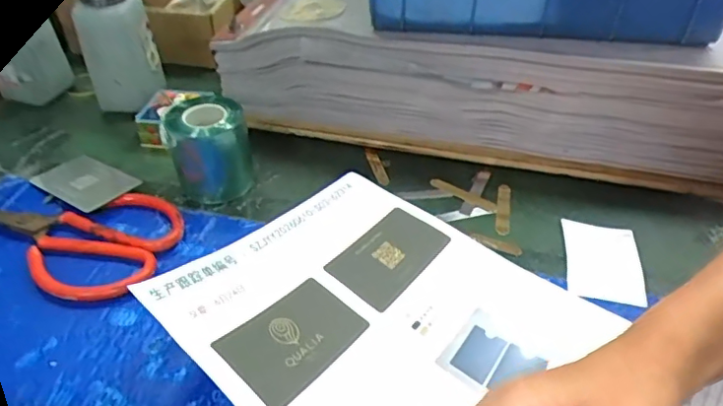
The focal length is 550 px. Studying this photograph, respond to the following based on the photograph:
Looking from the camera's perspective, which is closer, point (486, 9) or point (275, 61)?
point (486, 9)

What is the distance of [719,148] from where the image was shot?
42.7cm

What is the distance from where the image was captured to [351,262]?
0.378 meters

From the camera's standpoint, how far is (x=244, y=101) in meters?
0.498

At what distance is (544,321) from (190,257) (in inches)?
9.73

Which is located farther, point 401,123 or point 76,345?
point 401,123

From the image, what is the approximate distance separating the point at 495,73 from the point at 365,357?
245 mm

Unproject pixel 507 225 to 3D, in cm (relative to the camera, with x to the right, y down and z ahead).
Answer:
(11.0, 1.7, 41.8)

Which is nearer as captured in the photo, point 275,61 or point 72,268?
point 72,268

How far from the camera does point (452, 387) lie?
1.048 feet

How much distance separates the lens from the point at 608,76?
425 mm

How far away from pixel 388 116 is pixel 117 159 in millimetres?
239

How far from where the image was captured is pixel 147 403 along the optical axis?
12.28 inches

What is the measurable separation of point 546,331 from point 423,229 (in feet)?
0.369

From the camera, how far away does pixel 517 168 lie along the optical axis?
1.572 feet

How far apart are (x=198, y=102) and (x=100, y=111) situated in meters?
0.158

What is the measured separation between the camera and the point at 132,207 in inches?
16.97

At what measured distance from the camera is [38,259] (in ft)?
1.257

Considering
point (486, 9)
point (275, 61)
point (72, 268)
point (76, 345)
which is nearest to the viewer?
point (76, 345)

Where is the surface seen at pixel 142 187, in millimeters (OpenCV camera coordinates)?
(-176, -12, 443)

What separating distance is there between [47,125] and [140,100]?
87 millimetres

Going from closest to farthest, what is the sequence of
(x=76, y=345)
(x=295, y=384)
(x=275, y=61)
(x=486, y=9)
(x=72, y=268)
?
1. (x=295, y=384)
2. (x=76, y=345)
3. (x=72, y=268)
4. (x=486, y=9)
5. (x=275, y=61)

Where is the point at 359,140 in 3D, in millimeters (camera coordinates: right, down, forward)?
(-2, -56, 500)
